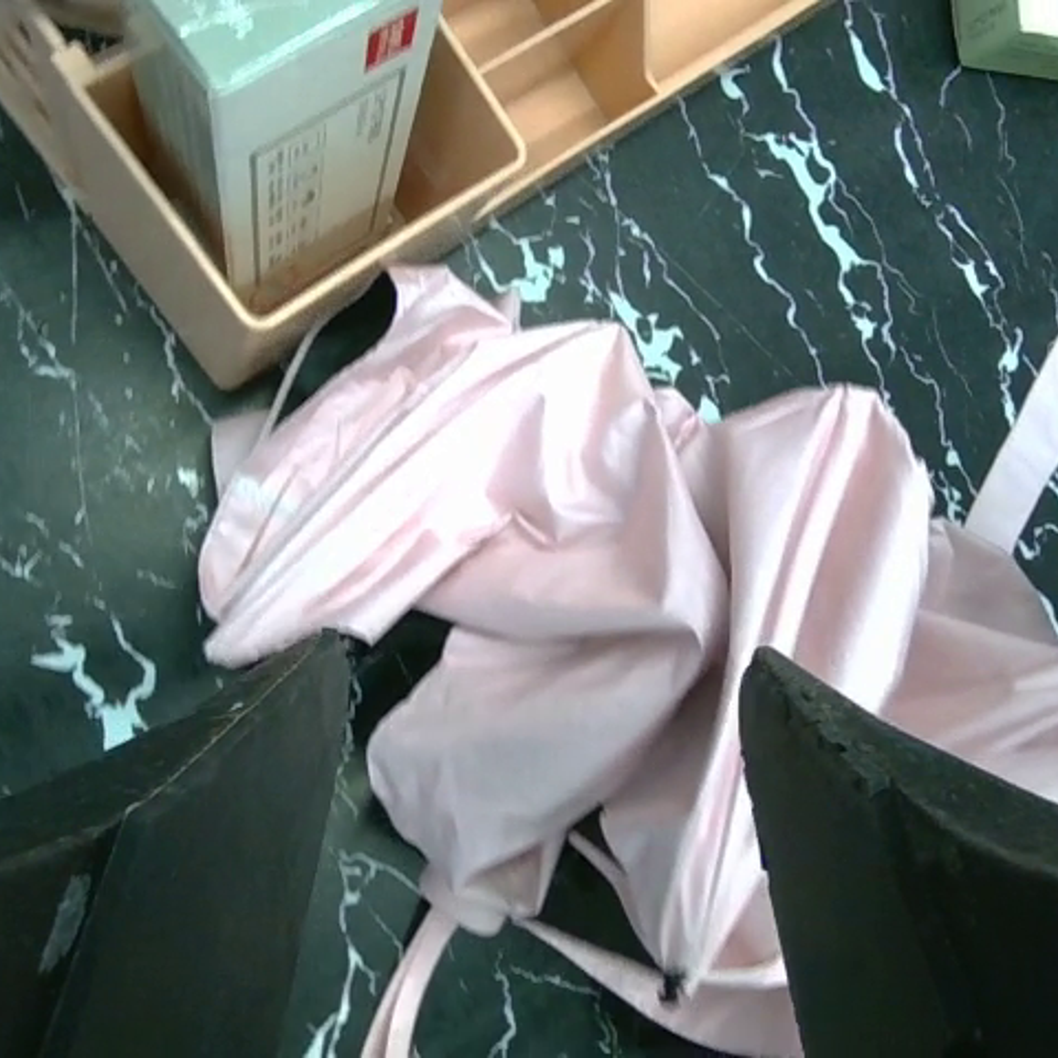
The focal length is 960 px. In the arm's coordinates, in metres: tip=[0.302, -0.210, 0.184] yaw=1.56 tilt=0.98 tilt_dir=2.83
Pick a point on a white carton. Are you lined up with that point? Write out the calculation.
White carton: pixel (272, 133)
Where the gripper would land if it went straight down: (391, 624)
Error right in the image: about -0.033 m
Error up in the image: about 0.104 m
Image right, in the arm's axes = (cos(yaw), sin(yaw)) = (cos(1.56), sin(1.56)) = (0.011, 1.000)
Image up, in the arm's axes = (-sin(yaw), cos(yaw)) = (-1.000, 0.011)
Move = error right * image right + error up * image up = -0.033 * (0.011, 1.000) + 0.104 * (-1.000, 0.011) = (-0.104, -0.032) m
New position = tip + move = (0.302, -0.210) + (-0.104, -0.032) = (0.198, -0.242) m
Distance to move = sqrt((-0.104)^2 + (-0.032)^2) = 0.109 m
Lined up (within 0.02 m)? 0.109 >= 0.02, so no
